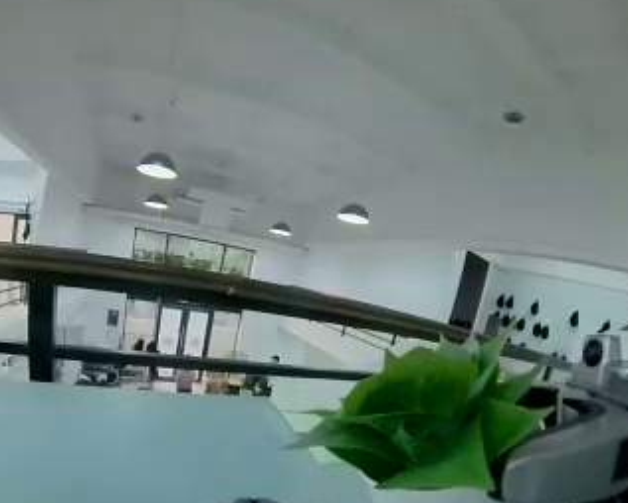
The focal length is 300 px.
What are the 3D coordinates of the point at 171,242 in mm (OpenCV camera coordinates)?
(-3339, -356, 6792)

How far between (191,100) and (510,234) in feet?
15.60

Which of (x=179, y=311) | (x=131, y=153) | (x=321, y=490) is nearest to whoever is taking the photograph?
(x=321, y=490)

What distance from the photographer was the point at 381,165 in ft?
18.05

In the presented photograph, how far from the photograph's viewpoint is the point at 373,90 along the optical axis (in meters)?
3.86

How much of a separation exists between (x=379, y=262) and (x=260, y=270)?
118.72 inches

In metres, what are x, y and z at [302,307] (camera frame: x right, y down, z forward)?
(-0.030, 0.150, 0.807)

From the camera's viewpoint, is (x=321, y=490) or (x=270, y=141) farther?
(x=270, y=141)

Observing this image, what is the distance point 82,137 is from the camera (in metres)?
4.30

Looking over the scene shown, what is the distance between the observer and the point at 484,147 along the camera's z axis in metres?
4.37

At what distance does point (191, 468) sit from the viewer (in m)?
0.31

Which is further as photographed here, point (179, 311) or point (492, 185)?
point (179, 311)

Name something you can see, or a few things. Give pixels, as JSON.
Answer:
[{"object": "plant", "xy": [436, 418]}]

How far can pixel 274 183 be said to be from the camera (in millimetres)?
6716

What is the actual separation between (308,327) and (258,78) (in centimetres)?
518.4

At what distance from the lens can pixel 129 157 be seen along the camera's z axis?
18.722ft

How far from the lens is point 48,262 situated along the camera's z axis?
497mm

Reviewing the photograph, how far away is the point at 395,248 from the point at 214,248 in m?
4.15
